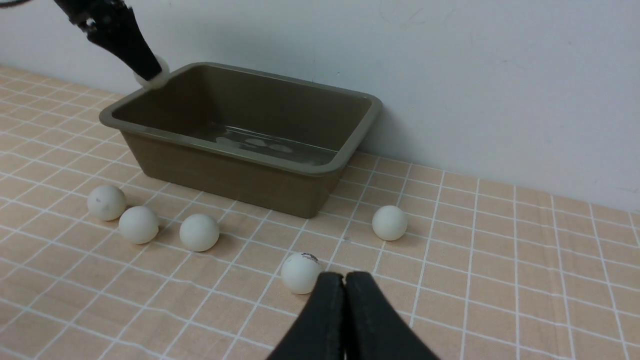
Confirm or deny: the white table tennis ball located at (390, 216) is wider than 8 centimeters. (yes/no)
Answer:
no
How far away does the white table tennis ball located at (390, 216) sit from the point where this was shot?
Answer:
The white table tennis ball located at (390, 216) sits about 505 millimeters away.
